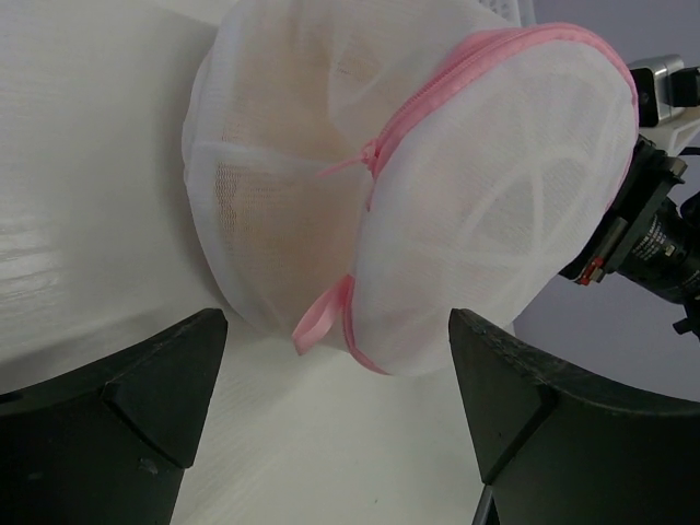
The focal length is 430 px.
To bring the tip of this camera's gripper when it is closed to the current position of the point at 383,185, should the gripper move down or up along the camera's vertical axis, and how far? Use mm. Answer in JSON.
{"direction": "up", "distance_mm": 43}

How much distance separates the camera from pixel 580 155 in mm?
162

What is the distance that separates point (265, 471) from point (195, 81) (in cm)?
18.7

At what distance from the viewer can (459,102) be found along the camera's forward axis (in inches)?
5.17

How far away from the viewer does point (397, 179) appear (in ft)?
0.440

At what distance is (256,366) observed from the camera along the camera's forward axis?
0.700 ft

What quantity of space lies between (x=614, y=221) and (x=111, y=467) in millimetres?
293

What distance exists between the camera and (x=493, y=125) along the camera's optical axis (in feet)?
0.455

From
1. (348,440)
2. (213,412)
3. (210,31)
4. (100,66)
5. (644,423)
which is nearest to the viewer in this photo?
(644,423)

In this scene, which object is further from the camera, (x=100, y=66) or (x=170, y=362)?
(x=100, y=66)

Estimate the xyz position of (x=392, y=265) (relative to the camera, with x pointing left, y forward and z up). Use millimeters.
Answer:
(-13, 147, 1)

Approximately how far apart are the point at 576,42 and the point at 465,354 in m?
0.110

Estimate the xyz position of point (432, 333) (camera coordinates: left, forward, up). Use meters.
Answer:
(-0.032, 0.170, -0.026)

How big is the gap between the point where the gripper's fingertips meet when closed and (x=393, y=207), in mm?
42

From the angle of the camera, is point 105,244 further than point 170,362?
Yes

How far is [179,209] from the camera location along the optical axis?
18.3 cm

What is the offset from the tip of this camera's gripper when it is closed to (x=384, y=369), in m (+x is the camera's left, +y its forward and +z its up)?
(-0.018, 0.023, -0.024)

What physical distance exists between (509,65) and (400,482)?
12.27 inches

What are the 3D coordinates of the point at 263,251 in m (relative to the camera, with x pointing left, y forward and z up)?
(0.039, 0.186, 0.008)

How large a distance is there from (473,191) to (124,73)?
0.142m

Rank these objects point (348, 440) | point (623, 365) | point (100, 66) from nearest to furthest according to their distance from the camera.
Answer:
point (100, 66)
point (348, 440)
point (623, 365)

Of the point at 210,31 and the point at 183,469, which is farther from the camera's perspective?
the point at 210,31

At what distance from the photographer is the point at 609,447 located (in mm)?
58

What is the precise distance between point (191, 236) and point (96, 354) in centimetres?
6.3

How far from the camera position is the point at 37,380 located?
13.1 centimetres

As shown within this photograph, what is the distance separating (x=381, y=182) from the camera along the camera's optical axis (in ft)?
0.446

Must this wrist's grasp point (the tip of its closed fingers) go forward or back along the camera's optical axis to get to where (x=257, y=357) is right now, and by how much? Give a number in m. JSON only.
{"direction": "forward", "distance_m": 0.065}
